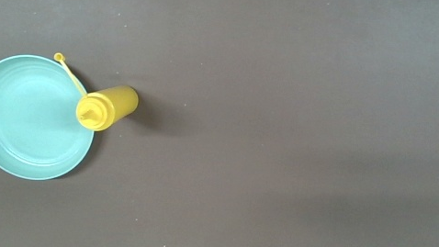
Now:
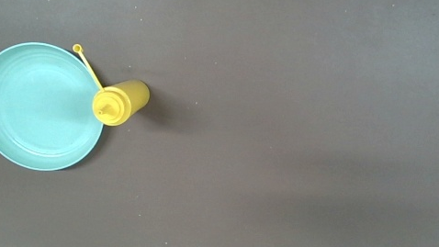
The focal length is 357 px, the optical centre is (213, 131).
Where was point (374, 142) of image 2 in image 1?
[367, 134]
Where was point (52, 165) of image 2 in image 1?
[47, 174]
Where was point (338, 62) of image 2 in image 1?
[324, 56]
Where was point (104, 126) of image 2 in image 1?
[94, 133]
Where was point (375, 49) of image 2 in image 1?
[361, 39]
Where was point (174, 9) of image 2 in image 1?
[157, 13]
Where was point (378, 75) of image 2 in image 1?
[366, 66]
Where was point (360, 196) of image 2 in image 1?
[357, 189]
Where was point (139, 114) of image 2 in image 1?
[129, 119]
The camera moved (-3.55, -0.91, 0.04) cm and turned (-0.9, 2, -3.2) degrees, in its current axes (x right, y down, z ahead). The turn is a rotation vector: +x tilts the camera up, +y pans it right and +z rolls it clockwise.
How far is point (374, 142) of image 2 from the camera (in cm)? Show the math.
Same point in image 1: (367, 134)
Lens distortion: small
Without the rotation = (367, 134) rotated by (0.9, -2, 3.2) degrees = (352, 137)
Shift in x = 352 - 374 = -22 px
Pixels from centre = 352 - 213 = 139 px
Depth = (focal length * move right - pixels from centre * move ahead) / shift = (357 * (-3.55) - 139 * 0.04) / (-22) = (-1267.35 - 5.56) / (-22) = -1272.91 / (-22) = 57.9 cm
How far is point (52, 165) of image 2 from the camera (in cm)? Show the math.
Same point in image 1: (47, 174)
Lens distortion: small
Without the rotation = (47, 174) rotated by (0.9, -2, 3.2) degrees = (30, 159)
Shift in x = 30 - 52 = -22 px
Pixels from centre = 30 - 213 = -183 px
Depth = (focal length * move right - pixels from centre * move ahead) / shift = (357 * (-3.55) - (-183) * 0.04) / (-22) = (-1267.35 - (-7.32)) / (-22) = -1260.03 / (-22) = 57.3 cm
